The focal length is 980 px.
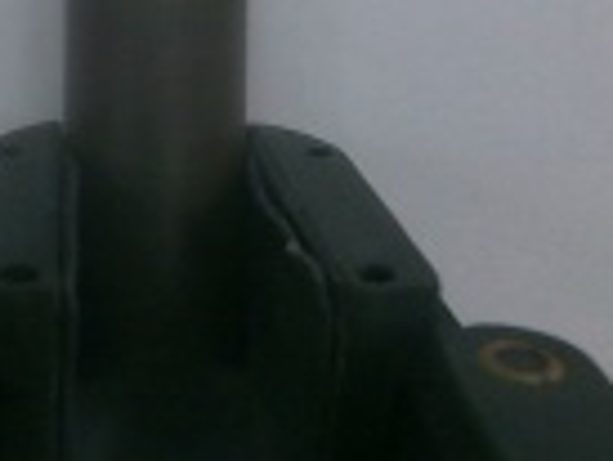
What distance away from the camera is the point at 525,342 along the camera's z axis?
0.248 ft

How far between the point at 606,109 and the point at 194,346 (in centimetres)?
5.8

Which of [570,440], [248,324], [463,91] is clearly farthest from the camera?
[463,91]

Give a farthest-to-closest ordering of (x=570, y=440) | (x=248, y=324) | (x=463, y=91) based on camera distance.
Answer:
(x=463, y=91) > (x=248, y=324) > (x=570, y=440)

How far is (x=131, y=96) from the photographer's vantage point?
0.083 metres

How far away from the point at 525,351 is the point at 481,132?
46 mm

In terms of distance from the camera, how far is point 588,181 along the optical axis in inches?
4.68

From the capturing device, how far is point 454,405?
6.9 centimetres

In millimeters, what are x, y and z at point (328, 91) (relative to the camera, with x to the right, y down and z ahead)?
(2, -16, 112)

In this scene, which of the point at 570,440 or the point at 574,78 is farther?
the point at 574,78

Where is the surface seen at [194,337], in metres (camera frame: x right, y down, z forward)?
(-0.010, 0.009, 0.086)

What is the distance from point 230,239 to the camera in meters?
0.087

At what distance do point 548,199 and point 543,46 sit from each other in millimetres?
17

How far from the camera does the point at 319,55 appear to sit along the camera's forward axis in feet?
0.364

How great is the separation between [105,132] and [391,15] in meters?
0.042

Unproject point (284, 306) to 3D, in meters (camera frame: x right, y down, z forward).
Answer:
(-0.002, 0.006, 0.080)

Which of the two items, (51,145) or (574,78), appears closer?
(51,145)

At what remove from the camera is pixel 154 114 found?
8.3 cm

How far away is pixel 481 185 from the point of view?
0.116 metres

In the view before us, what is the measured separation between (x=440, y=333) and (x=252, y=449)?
0.074 ft

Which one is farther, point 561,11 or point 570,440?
point 561,11

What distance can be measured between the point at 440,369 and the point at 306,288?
0.011 m

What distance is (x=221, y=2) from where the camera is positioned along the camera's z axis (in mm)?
84
